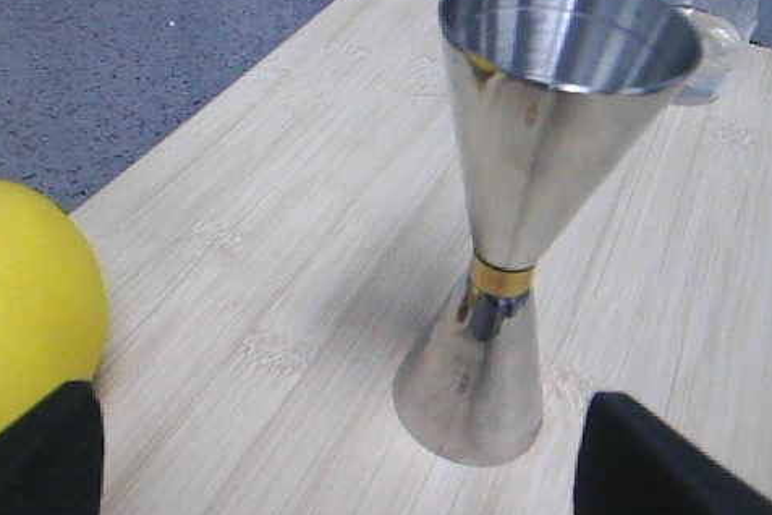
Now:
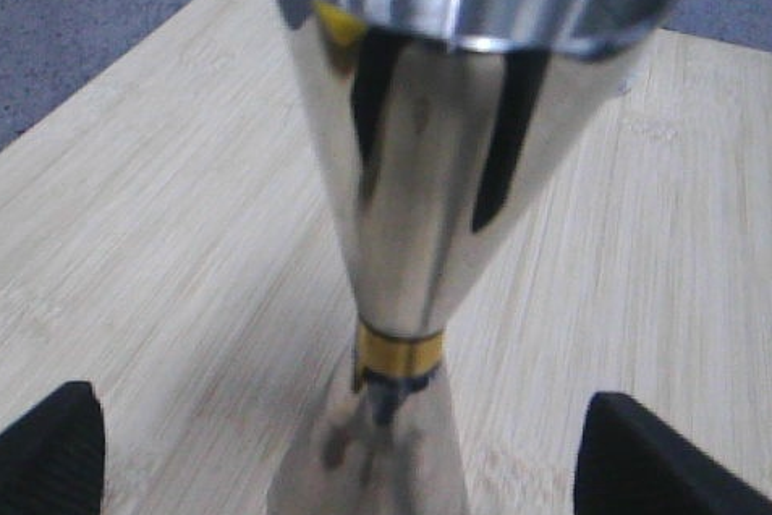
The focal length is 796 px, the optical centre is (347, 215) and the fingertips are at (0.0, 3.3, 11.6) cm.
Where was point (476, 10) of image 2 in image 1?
[573, 51]
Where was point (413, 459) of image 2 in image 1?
[505, 359]
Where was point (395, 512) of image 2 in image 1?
[488, 396]
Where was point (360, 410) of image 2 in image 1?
[469, 320]
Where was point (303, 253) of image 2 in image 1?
[423, 213]
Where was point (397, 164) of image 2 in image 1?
[511, 156]
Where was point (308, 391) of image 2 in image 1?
[425, 313]
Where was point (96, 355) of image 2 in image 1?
[267, 274]
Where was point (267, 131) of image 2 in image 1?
[397, 115]
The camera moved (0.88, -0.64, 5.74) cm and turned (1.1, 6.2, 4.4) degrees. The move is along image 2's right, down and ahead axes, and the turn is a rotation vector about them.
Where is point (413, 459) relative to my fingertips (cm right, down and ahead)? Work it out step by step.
In image 1: (505, 359)
Lens distortion: small
With the camera's turn undone = (505, 359) rotated by (-1.1, -6.2, -4.4) degrees = (428, 363)
Disparity in y = 363 − 459 = -96 px
Pixels from centre = 363 − 215 = 148 px
Depth = (focal length × move down − pixels from centre × move ahead) ÷ disparity = (796 × (-0.64) − 148 × 5.74) ÷ (-96) = (-509.44 − 849.52) ÷ (-96) = -1358.96 ÷ (-96) = 14.2 cm
Right of the camera = (x − centre x) × depth ÷ focal length = (413 − 347) × 14.2 ÷ 796 = 1.2 cm
Down from the camera = (y − centre y) × depth ÷ focal length = (459 − 215) × 14.2 ÷ 796 = 4.4 cm
From the fingertips = (right, down, depth) − fingertips = (1.2, 4.4, 14.2) − (0.0, 3.3, 11.6) = (1.2, 1.1, 2.6) cm
Is that point where the fingertips would close? no
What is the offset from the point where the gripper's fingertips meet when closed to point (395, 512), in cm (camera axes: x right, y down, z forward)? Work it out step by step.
In image 1: (488, 396)
Lens distortion: small
With the camera's turn undone = (488, 396) rotated by (-1.1, -6.2, -4.4) degrees = (415, 401)
Disparity in y = 401 − 512 = -111 px
Pixels from centre = 401 − 215 = 186 px
Depth = (focal length × move down − pixels from centre × move ahead) ÷ disparity = (796 × (-0.64) − 186 × 5.74) ÷ (-111) = (-509.44 − 1067.64) ÷ (-111) = -1577.08 ÷ (-111) = 14.2 cm
Right of the camera = (x − centre x) × depth ÷ focal length = (395 − 347) × 14.2 ÷ 796 = 0.9 cm
Down from the camera = (y − centre y) × depth ÷ focal length = (512 − 215) × 14.2 ÷ 796 = 5.3 cm
From the fingertips = (right, down, depth) − fingertips = (0.9, 5.3, 14.2) − (0.0, 3.3, 11.6) = (0.9, 2.0, 2.6) cm
Is that point where the fingertips would close? no
